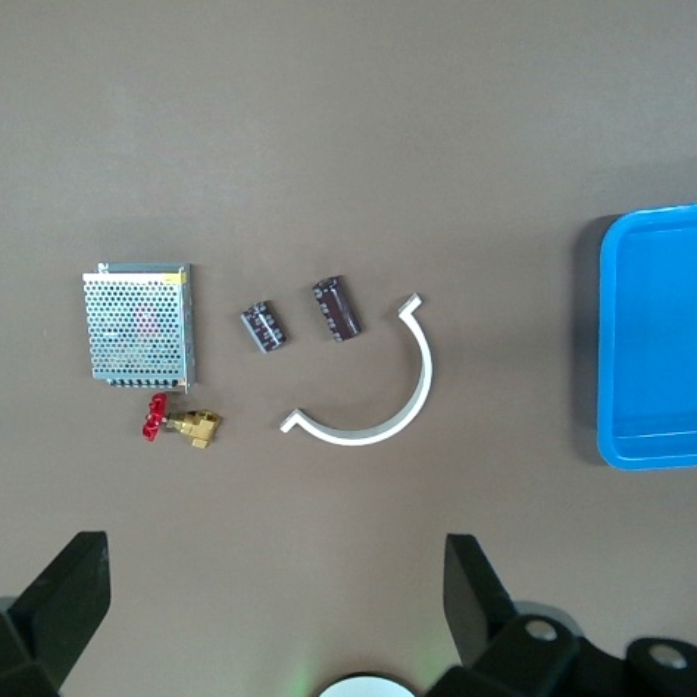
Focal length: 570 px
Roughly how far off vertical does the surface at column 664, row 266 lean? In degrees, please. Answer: 90
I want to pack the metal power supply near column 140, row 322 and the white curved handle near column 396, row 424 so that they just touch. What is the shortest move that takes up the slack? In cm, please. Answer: 10
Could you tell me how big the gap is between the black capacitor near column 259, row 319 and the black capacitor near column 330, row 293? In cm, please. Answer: 4
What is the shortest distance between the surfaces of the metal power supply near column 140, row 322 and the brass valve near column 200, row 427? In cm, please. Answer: 4
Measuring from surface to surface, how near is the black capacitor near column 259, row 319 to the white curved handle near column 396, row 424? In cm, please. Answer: 7
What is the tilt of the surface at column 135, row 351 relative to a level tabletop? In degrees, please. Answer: 2
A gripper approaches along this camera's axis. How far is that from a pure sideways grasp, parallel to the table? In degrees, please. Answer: 76
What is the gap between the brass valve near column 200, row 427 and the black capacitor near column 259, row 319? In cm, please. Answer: 9
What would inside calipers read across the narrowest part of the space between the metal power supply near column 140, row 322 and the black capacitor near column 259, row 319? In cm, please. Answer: 5
